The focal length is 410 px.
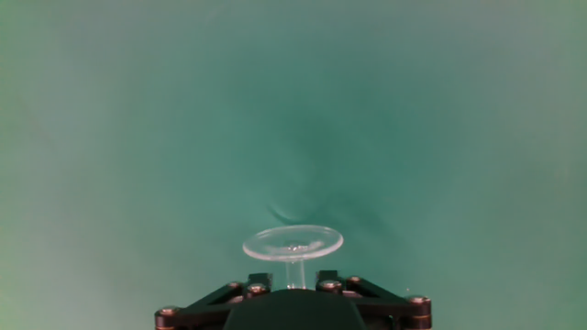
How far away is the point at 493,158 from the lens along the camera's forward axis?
30.1 centimetres

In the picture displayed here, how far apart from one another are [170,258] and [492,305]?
256mm

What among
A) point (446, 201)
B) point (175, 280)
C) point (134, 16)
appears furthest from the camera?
point (175, 280)

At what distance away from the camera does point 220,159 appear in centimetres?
30.9

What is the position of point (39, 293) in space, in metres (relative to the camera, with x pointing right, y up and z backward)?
(-0.211, -0.101, -0.339)

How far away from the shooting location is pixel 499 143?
0.980ft

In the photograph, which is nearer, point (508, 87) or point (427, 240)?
point (508, 87)

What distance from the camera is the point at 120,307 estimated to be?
33.9cm

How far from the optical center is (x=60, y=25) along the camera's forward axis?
29.2cm

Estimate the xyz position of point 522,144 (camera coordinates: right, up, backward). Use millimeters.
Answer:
(161, 19, -298)

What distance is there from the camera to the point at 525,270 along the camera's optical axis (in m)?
0.318

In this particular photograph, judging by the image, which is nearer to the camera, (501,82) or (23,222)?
(501,82)

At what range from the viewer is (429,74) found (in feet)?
0.953

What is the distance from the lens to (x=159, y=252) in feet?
1.074

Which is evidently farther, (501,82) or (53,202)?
(53,202)

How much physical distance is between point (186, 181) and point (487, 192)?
0.736ft

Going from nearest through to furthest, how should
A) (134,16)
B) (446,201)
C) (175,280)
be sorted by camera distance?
(134,16) < (446,201) < (175,280)

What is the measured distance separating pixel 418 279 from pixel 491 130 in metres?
0.124

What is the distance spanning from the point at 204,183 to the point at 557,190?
261 mm

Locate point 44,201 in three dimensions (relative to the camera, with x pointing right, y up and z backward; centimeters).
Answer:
(-19.5, -2.3, -32.2)

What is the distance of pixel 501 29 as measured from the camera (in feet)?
0.926

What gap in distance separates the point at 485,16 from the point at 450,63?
1.47 inches

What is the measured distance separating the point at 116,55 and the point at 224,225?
5.74 inches
